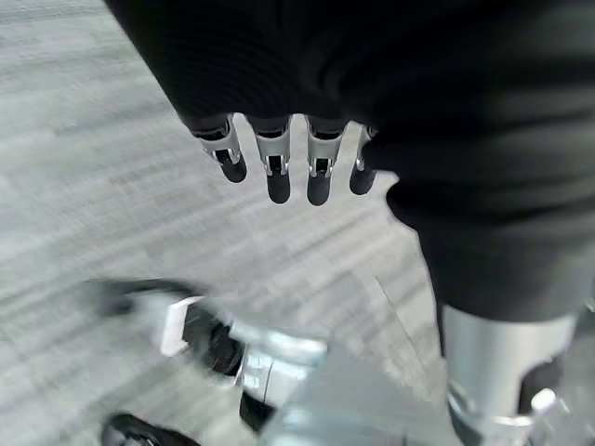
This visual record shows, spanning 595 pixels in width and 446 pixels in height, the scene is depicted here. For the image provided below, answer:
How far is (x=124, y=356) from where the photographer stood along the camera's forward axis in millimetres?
473

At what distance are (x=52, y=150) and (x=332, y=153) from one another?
537 mm

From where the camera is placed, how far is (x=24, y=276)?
1.435 feet

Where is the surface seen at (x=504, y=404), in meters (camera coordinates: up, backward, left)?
(-0.044, -0.077, -0.053)

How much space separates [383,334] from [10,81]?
85.2 centimetres

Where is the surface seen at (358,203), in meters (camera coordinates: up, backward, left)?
(0.089, -0.721, -0.136)

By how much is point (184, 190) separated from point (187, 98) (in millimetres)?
509

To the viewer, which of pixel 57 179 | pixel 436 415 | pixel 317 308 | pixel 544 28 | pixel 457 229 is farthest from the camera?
pixel 317 308

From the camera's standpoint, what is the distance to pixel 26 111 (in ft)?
1.522

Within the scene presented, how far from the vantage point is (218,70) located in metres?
0.069

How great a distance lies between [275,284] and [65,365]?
35.5cm

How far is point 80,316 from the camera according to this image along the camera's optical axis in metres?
0.459

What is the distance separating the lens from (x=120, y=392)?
46.4cm

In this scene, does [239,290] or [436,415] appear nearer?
[436,415]

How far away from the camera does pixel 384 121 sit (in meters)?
0.058

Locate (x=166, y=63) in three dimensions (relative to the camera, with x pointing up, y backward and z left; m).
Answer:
(0.043, -0.070, 0.033)

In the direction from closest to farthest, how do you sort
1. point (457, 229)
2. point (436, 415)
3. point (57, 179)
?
point (457, 229), point (436, 415), point (57, 179)

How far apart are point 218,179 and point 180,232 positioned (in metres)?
0.130

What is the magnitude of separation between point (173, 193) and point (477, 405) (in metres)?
0.560

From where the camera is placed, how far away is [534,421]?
0.084m

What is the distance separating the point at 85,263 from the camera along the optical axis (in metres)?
0.473

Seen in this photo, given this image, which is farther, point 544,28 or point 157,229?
point 157,229

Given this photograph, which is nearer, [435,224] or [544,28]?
[544,28]
